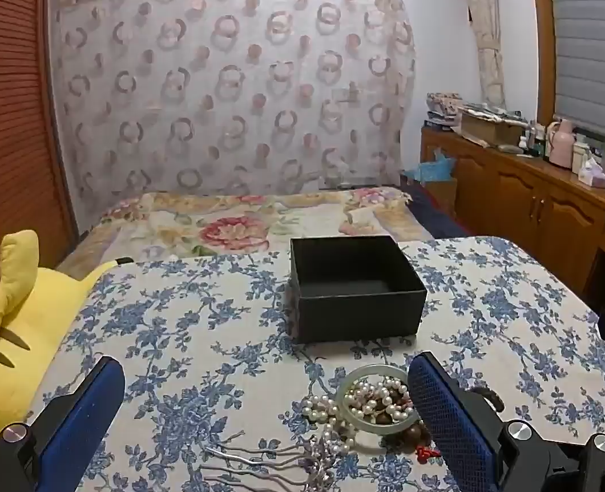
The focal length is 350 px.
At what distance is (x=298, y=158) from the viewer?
2.255 metres

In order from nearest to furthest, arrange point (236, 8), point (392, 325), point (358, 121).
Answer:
point (392, 325), point (236, 8), point (358, 121)

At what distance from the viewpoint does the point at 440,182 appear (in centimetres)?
198.1

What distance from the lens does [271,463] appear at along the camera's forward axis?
0.225 meters

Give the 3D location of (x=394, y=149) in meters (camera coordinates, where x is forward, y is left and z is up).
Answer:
(2.312, -0.644, 0.662)

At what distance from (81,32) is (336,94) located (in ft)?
5.578

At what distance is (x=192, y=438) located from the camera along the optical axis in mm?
239

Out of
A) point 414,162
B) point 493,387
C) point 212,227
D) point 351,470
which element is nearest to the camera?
point 351,470

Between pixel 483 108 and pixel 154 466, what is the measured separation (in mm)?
2182

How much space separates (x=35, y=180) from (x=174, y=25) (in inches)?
54.60

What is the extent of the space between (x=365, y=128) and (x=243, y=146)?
812 mm

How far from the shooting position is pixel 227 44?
1853 millimetres

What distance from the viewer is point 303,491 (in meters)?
0.198

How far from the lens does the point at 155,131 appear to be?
1.974m

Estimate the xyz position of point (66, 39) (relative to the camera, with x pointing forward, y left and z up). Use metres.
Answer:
(1.551, 1.434, 1.338)

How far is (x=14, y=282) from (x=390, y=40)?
236.5cm

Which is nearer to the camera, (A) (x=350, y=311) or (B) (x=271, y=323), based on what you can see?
(A) (x=350, y=311)

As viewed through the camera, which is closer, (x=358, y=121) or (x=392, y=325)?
(x=392, y=325)

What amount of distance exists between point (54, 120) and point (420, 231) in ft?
4.807

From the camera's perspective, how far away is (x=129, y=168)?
2029 mm

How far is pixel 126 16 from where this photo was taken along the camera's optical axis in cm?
161.2

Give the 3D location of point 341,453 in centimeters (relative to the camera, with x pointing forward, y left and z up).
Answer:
(23.2, -3.3, -15.6)
